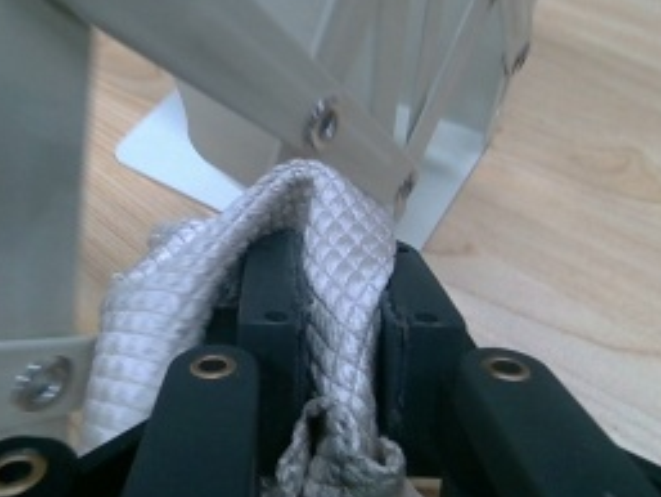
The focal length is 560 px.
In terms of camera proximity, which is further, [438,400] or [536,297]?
[536,297]

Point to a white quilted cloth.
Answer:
(317,230)

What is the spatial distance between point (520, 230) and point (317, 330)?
0.140 m

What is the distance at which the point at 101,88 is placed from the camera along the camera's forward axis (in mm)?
259

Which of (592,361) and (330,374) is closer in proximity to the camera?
(330,374)

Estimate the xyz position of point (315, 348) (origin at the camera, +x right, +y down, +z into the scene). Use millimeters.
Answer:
(-3, 16, 87)

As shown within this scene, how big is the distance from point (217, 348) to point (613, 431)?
0.462 feet

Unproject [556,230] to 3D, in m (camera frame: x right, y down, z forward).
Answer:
(0.080, -0.006, 0.208)

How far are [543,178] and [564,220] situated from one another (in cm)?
2.0

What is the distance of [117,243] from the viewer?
209mm

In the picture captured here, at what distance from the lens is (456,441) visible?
75 mm

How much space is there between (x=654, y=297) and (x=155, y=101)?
0.213m

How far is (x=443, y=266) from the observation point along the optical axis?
7.88 inches

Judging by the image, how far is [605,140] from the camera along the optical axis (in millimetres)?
231

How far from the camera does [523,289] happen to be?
0.195 m

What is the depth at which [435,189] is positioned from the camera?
219 millimetres

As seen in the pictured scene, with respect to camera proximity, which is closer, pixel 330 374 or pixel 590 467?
pixel 590 467

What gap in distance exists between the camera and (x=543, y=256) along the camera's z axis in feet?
0.662
